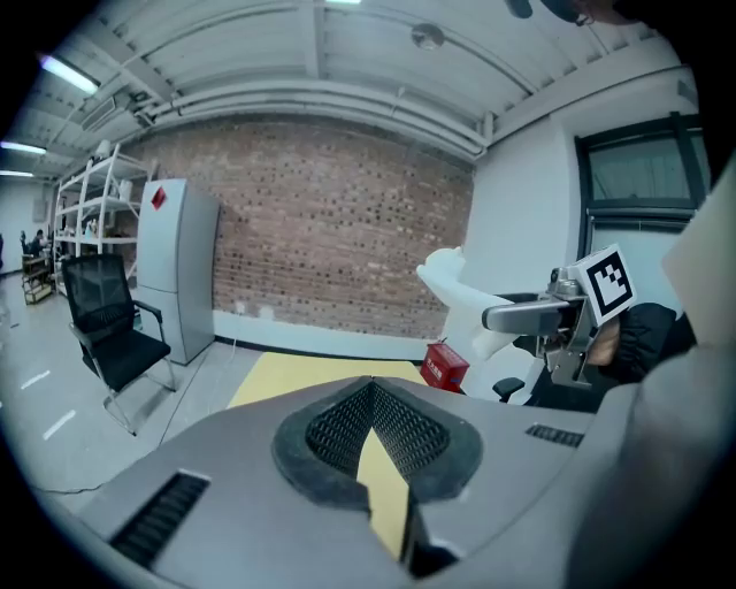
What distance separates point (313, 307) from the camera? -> 5.4 ft
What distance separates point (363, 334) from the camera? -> 5.9 ft
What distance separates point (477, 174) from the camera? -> 5.2 ft
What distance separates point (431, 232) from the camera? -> 5.6 ft
